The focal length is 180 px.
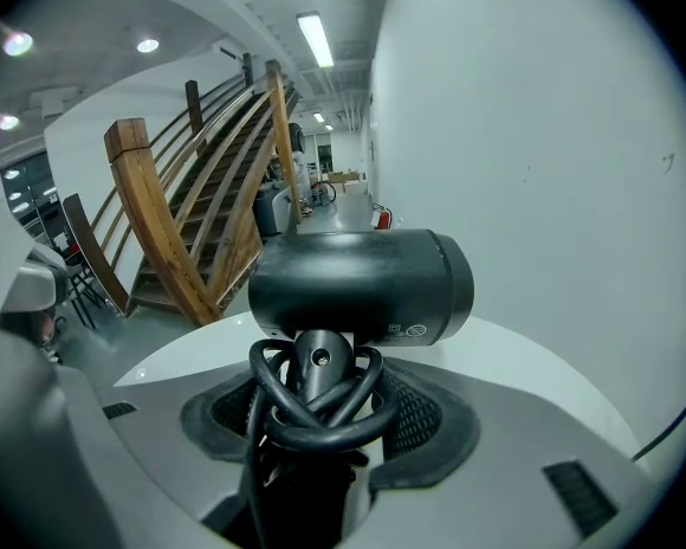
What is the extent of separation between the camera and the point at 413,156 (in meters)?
0.851

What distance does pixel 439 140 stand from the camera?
0.539m

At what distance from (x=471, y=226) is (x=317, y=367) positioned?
1.788ft

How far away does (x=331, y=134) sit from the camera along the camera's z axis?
3923mm

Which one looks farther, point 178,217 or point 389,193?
point 389,193

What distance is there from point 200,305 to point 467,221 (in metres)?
1.298

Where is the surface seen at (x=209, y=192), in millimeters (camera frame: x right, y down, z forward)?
(-1452, -911, 1542)

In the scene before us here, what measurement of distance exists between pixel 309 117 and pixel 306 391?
5033 millimetres

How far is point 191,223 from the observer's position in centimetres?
130.6

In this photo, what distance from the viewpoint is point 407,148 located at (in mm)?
924

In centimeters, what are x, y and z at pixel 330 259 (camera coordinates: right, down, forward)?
(-0.7, -0.8, 9.6)

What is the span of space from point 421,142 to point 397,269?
0.952m

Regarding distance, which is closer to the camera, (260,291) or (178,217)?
(260,291)

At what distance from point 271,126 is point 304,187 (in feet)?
3.536

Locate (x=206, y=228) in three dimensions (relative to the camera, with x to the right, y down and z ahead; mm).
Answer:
(-866, -291, 927)

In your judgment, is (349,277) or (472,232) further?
(472,232)

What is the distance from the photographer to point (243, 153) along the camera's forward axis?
3.941 feet

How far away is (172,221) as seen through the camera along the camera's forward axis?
0.621 metres

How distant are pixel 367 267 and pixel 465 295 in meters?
0.057

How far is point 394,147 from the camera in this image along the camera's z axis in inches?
48.12

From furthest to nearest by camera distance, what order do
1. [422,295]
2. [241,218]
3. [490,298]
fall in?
[241,218] → [490,298] → [422,295]

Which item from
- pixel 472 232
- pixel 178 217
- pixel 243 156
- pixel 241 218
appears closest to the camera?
pixel 472 232

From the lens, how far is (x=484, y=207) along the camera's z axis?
0.371 metres
